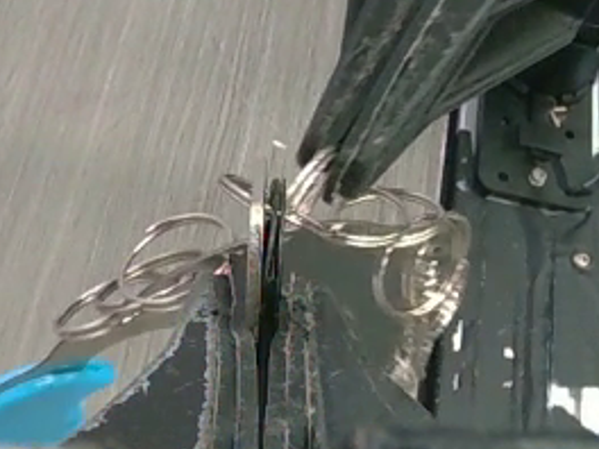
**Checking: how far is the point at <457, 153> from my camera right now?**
about 20.7 in

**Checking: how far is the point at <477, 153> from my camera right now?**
about 20.5 in

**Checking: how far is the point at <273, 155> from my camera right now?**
about 19.9 in

